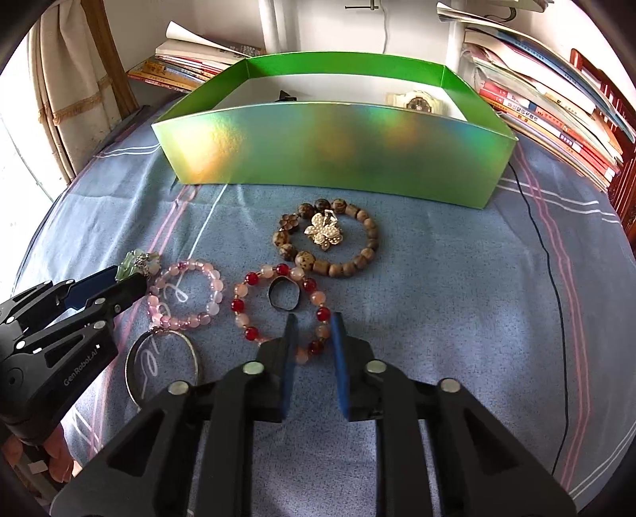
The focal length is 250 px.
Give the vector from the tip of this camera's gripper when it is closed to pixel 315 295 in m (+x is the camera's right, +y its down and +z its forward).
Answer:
(-0.001, -0.016, 0.008)

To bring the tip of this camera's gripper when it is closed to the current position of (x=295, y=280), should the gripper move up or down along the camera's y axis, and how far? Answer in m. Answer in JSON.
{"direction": "up", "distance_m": 0.024}

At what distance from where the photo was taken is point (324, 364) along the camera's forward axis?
11.8 cm

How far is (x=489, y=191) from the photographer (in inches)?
5.75

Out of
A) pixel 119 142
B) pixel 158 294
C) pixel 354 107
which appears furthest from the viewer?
pixel 119 142

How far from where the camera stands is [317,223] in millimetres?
151

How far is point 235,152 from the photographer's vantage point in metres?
0.164

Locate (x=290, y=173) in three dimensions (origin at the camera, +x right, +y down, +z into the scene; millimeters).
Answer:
(-18, -64, 177)

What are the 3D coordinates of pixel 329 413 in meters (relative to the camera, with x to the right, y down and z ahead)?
(0.008, 0.076, 0.104)

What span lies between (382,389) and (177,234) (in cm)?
17.9

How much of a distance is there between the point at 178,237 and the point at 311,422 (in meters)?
0.160

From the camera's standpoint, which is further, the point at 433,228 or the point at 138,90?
the point at 138,90

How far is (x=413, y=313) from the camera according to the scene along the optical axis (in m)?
0.129

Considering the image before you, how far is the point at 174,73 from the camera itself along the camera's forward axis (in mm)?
316

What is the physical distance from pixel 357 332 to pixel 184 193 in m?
0.190

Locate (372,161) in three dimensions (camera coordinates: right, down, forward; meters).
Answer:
(0.039, -0.066, 0.153)

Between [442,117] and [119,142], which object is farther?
[119,142]

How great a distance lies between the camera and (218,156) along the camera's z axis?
0.169 m

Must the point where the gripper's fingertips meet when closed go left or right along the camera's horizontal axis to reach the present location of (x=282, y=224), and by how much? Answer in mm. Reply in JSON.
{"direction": "left", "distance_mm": 22}

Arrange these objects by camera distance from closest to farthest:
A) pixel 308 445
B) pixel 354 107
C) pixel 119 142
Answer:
1. pixel 308 445
2. pixel 354 107
3. pixel 119 142

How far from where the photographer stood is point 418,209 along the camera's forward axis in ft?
0.555

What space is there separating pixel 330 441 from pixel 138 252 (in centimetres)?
18.0

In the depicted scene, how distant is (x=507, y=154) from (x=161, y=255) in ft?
0.860

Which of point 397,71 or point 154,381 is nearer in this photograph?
point 154,381

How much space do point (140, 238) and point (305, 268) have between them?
0.152 metres

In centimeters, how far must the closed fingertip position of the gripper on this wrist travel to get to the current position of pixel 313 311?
0.9

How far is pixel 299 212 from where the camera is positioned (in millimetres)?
165
